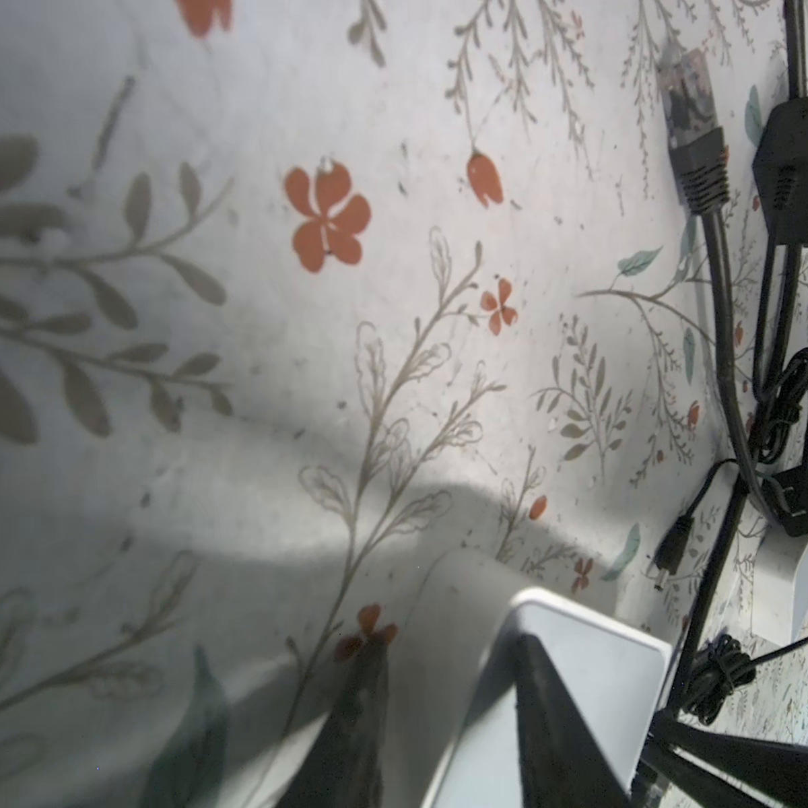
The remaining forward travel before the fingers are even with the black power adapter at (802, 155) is 146 millimeters.
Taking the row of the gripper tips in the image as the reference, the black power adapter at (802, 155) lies above it.
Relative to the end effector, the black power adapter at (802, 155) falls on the right.
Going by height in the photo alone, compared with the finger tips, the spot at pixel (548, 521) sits higher.
